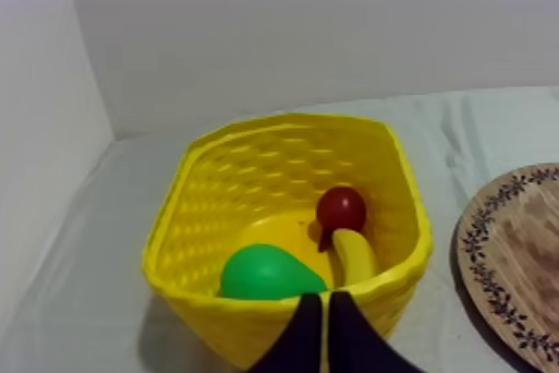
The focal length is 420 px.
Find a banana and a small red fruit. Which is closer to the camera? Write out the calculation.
Banana: pixel (354, 256), depth ≈ 35.0 cm
Small red fruit: pixel (341, 207), depth ≈ 39.3 cm
Compare the depths: 35.0 < 39.3
Answer: banana
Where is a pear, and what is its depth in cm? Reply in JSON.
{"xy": [264, 273], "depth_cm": 30.5}
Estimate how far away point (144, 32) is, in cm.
57.6
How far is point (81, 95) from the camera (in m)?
0.564
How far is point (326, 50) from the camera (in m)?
0.609
